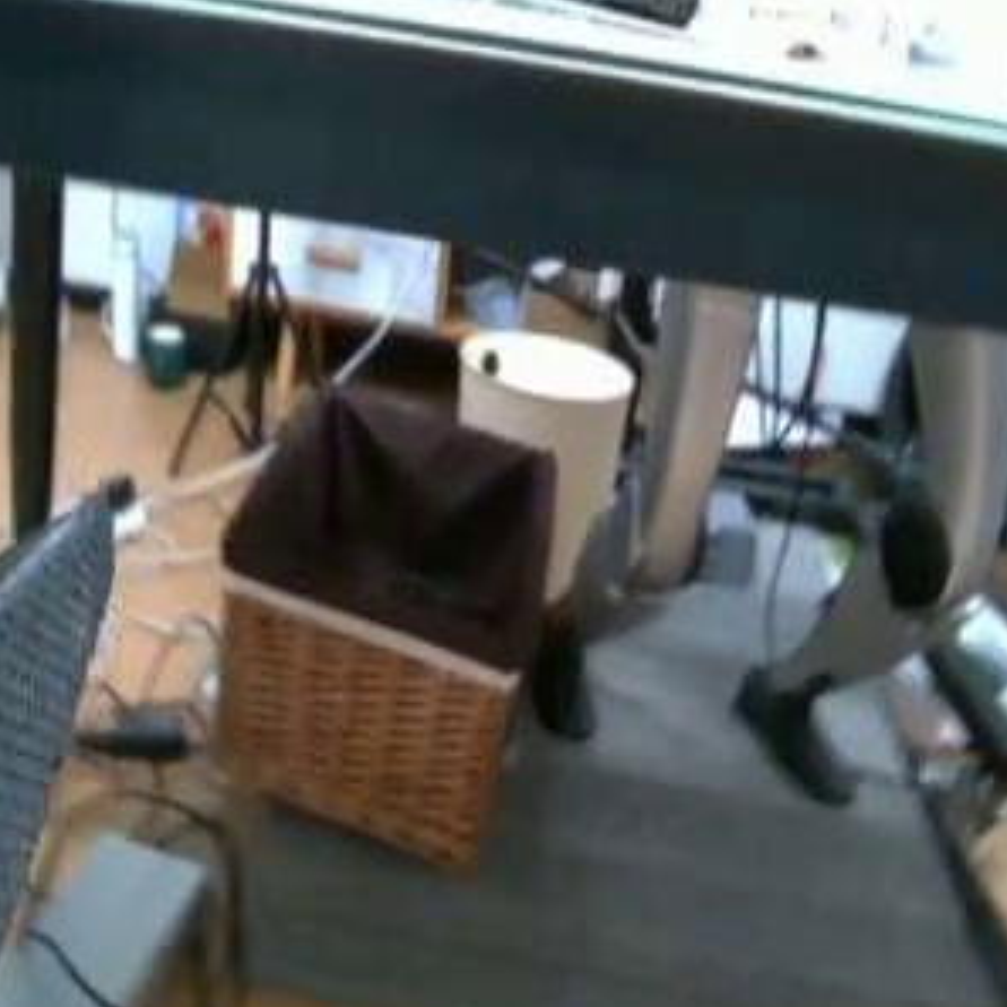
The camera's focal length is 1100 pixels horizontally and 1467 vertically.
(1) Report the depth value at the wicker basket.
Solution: Looks like 1.104 metres.
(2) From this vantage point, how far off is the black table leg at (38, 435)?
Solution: Somewhere near 1.113 metres.
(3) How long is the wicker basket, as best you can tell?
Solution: Maybe 0.283 metres.
